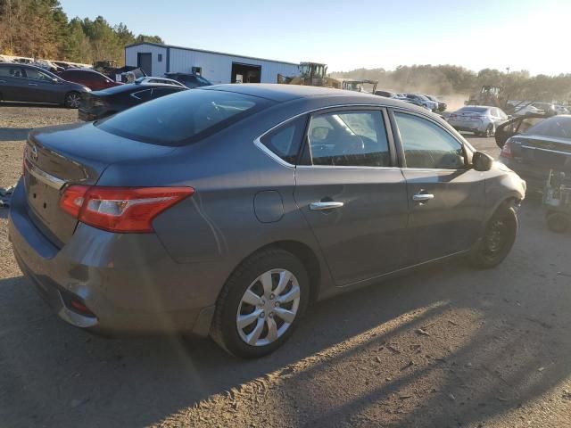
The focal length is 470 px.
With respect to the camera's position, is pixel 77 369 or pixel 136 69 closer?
pixel 77 369

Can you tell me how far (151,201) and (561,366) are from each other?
2.89m

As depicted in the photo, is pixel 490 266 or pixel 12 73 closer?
pixel 490 266

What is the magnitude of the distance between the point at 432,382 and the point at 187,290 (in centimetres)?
161

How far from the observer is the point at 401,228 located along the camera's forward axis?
11.5 ft

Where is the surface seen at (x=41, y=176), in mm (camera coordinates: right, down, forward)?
(-1405, -218, 2719)

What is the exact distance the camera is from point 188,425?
238cm

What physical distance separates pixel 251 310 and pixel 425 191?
1708 millimetres

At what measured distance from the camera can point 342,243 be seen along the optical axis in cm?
312

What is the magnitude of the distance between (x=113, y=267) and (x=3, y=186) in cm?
466

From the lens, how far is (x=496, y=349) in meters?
3.32

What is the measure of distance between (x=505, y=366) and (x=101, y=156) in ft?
9.28

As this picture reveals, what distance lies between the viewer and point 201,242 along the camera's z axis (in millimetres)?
2420

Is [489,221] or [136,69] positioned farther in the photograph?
[136,69]

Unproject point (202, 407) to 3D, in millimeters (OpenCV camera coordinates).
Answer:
(-444, 1033, 2514)

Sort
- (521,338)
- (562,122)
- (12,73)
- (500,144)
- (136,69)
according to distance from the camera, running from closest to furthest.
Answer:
1. (521,338)
2. (562,122)
3. (500,144)
4. (12,73)
5. (136,69)

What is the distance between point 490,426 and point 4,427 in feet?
8.08

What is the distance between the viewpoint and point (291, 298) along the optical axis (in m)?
2.98

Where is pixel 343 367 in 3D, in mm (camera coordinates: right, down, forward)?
(362, 968, 2971)

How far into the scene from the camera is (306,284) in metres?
3.04

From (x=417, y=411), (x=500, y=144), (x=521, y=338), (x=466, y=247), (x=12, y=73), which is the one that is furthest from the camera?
(x=12, y=73)

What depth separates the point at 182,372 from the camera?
110 inches

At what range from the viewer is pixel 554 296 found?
432 cm
